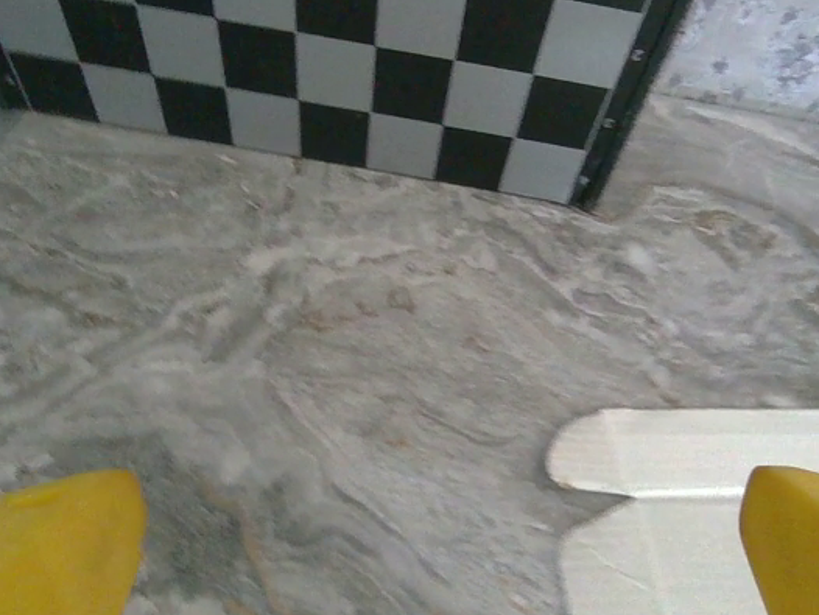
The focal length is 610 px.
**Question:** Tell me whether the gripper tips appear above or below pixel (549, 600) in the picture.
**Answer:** above

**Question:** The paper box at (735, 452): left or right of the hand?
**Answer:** right

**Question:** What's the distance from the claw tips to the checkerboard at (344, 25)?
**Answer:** about 259 mm

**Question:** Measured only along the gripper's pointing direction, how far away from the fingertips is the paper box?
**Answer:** about 148 mm

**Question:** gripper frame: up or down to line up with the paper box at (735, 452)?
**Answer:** down

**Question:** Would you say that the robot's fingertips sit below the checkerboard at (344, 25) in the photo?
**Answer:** yes

